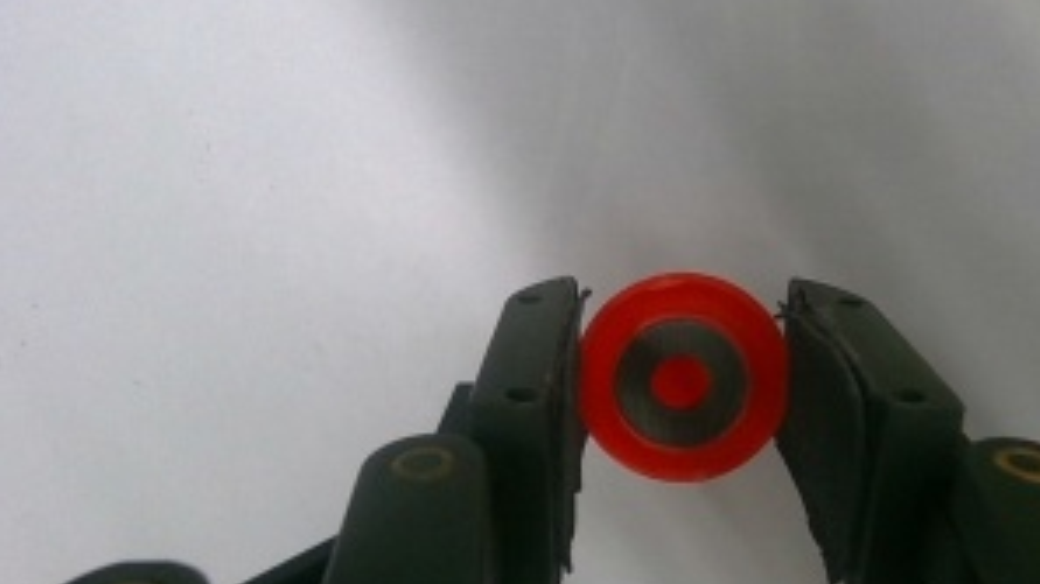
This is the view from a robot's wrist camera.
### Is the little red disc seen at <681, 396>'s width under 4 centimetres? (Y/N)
Y

